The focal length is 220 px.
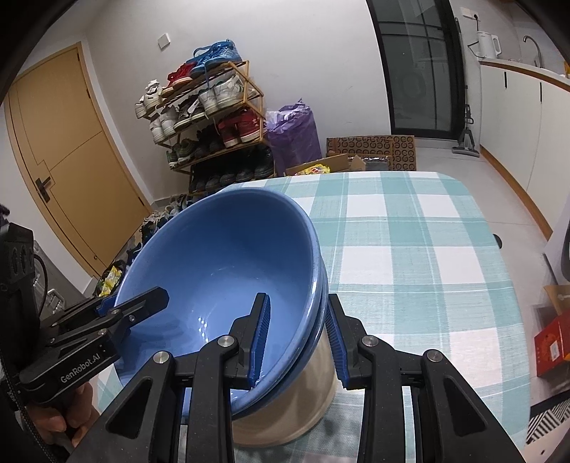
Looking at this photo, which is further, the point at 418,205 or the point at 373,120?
the point at 373,120

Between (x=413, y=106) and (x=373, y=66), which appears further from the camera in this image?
(x=413, y=106)

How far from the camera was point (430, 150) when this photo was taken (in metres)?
1.449

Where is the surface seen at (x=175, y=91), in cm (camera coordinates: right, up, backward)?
(-61.1, 79.0, -77.8)

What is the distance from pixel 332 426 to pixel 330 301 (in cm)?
17.7

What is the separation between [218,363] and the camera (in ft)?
0.207

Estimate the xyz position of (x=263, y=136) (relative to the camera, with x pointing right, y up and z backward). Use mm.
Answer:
(-158, 548, -983)

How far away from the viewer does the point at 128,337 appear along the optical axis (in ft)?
0.402

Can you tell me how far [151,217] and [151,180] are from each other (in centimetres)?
42.1

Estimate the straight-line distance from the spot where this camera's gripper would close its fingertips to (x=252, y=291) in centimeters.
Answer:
6.1

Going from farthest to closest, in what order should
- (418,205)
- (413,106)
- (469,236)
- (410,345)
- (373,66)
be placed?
(413,106) > (373,66) > (418,205) > (469,236) > (410,345)

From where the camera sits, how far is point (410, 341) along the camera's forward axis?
8.45 inches

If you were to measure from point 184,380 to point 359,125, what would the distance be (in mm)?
1248

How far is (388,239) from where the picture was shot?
33.8cm

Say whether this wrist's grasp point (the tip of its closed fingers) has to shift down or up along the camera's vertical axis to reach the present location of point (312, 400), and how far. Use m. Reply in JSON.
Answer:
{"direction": "down", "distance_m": 0.102}

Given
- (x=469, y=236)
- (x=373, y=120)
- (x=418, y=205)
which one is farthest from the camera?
(x=373, y=120)

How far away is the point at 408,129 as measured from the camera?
146.9 cm

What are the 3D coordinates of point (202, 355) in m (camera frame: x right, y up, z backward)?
(-0.033, -0.039, -0.065)

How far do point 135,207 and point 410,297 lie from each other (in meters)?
2.248

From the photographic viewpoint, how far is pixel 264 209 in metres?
0.161

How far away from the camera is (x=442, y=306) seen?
0.231 metres

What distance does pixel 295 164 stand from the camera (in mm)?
957

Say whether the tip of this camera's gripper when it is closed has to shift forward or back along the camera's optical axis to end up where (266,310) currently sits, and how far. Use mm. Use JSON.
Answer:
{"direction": "back", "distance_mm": 26}

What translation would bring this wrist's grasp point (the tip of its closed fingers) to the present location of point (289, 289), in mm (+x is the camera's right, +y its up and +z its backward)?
(-5, 5, -27)

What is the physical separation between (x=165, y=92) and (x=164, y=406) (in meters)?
1.247

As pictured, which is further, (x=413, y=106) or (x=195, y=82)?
(x=413, y=106)

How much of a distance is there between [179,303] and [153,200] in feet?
7.293
